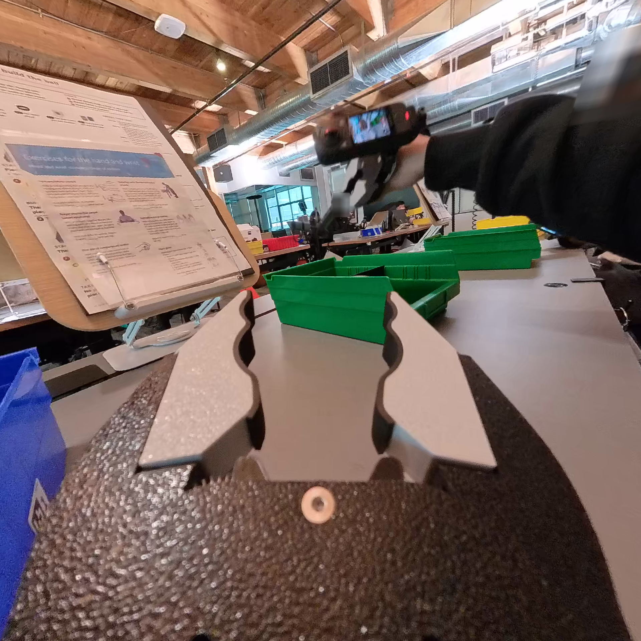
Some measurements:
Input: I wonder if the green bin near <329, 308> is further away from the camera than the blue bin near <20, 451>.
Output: Yes
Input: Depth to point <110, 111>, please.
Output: 50.9 cm
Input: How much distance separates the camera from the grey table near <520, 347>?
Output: 32.7 cm
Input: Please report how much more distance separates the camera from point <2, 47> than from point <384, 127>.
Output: 244.7 cm
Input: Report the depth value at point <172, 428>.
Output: 6.7 cm
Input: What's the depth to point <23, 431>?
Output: 16.7 cm
